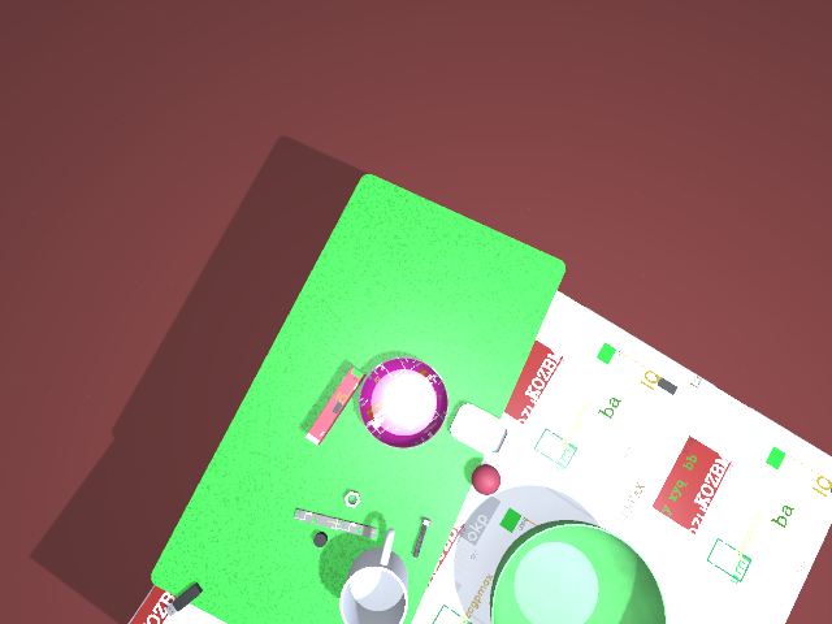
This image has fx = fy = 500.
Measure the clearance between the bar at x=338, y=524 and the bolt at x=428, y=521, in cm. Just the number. 5.5
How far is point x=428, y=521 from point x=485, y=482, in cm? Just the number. 9.6
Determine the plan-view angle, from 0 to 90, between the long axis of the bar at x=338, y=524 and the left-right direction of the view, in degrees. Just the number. 13
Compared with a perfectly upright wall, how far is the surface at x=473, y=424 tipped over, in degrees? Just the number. 90
